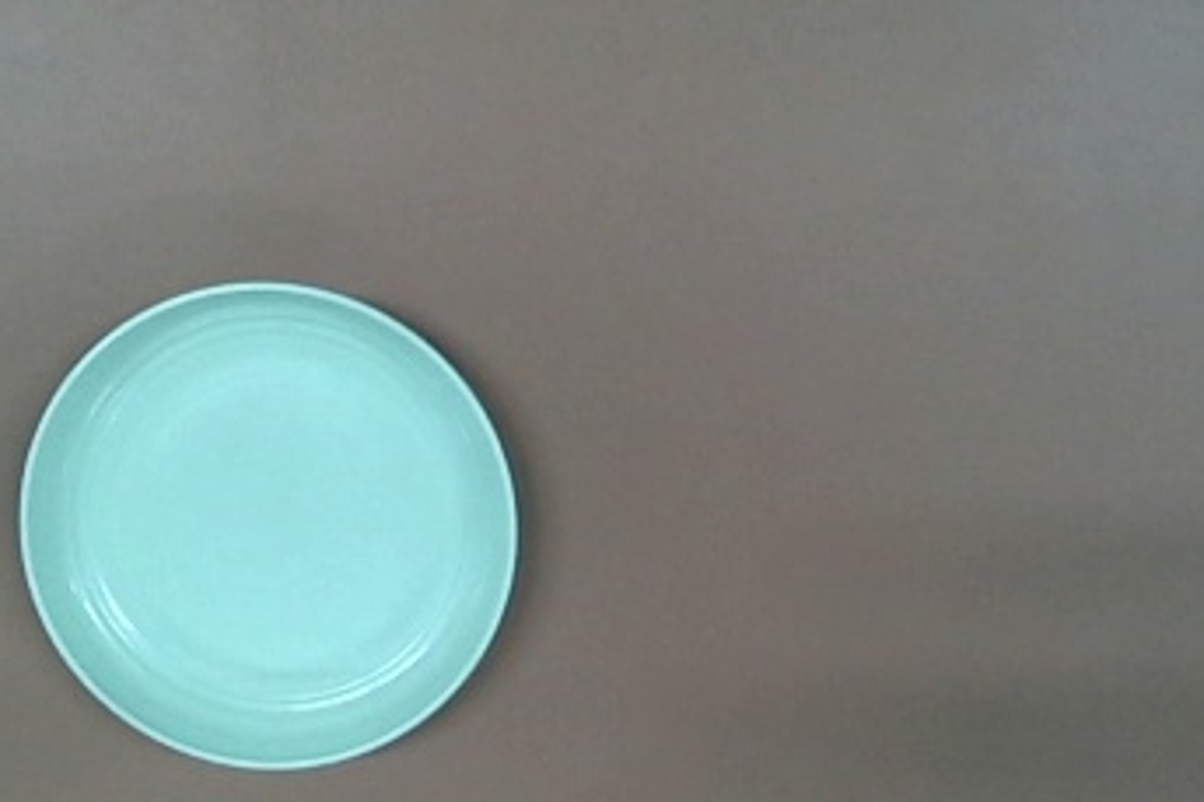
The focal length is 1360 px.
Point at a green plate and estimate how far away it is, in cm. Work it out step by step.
Location: (267, 527)
Opposite edges: (19, 527), (519, 527)
Size in the image = 519 - 19 = 500 px
Physical size ≈ 20.2 cm
Depth = focal length * physical size / size in the image = 1360 * 20.2 / 500 = 54.9 cm
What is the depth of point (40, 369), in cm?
56.0
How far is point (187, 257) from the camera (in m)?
0.55
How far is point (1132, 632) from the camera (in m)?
0.56
